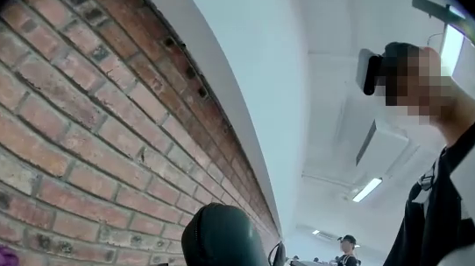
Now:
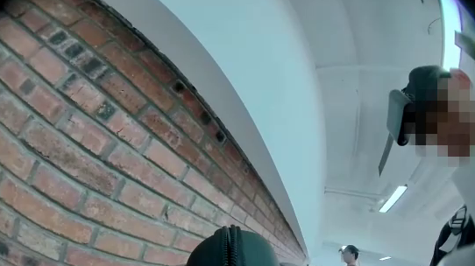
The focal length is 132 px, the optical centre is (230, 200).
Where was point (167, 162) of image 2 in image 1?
[149, 105]
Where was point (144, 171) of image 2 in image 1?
[126, 110]
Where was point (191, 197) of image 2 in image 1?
[168, 144]
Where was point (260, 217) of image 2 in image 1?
[237, 182]
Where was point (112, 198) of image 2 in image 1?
[93, 131]
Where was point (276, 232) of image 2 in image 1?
[252, 202]
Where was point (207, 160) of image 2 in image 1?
[187, 111]
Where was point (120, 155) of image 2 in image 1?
[106, 92]
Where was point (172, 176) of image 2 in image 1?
[152, 119]
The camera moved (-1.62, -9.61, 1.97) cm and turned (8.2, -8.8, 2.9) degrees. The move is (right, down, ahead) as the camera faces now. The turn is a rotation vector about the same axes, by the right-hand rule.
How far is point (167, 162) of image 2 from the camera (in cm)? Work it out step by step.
Same point in image 1: (149, 105)
Lens distortion: too large to triangulate
Depth ≈ 30.6 cm
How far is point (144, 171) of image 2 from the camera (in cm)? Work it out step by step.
Same point in image 1: (126, 110)
Lens distortion: too large to triangulate
Depth ≈ 26.8 cm
